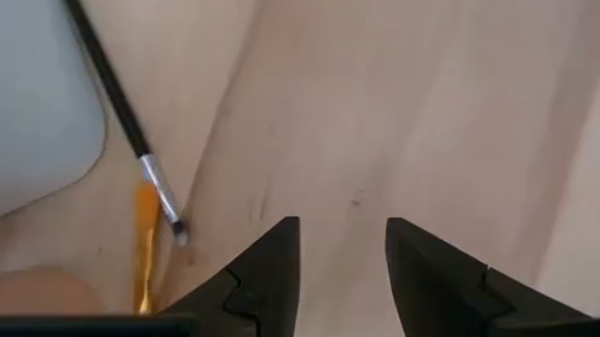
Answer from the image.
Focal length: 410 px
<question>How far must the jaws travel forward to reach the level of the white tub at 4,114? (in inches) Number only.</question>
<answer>0.7</answer>
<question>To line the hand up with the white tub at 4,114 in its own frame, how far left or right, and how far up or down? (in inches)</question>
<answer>3.9 left, then 1.2 up</answer>
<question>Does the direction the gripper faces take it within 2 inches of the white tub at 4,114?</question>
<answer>No</answer>
